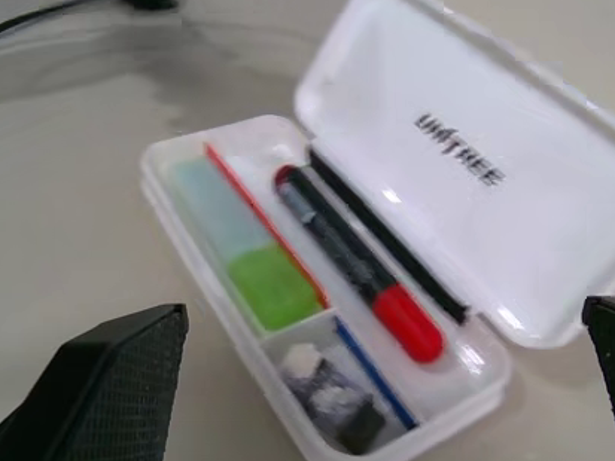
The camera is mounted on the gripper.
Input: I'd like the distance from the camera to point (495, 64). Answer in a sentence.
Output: The depth of point (495, 64) is 273mm.
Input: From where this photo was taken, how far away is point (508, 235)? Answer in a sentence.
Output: Looking through the camera, point (508, 235) is about 264mm away.
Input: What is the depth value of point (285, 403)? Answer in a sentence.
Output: Looking through the camera, point (285, 403) is about 220mm away.
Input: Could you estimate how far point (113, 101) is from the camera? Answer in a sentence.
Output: In camera coordinates, point (113, 101) has a depth of 389mm.
